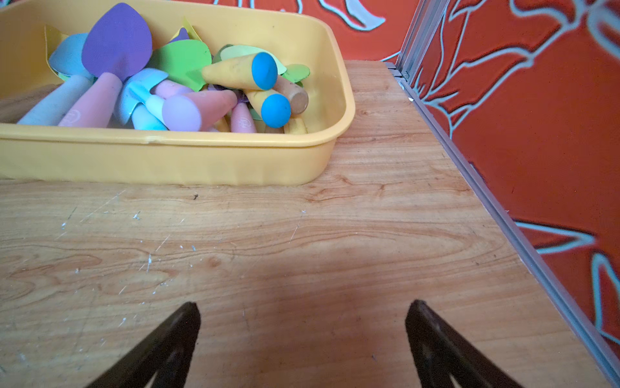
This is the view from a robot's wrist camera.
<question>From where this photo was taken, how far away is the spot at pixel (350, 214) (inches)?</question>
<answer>Its depth is about 7.8 in.</answer>
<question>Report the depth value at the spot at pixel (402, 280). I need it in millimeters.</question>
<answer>Estimated at 169 mm.</answer>
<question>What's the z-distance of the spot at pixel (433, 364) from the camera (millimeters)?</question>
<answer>Around 80 mm.</answer>
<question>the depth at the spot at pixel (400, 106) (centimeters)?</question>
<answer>Estimated at 32.5 cm.</answer>
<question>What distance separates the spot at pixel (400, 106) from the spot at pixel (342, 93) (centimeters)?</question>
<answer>Just about 17.9 cm.</answer>
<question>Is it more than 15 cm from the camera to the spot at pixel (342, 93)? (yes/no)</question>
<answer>yes</answer>
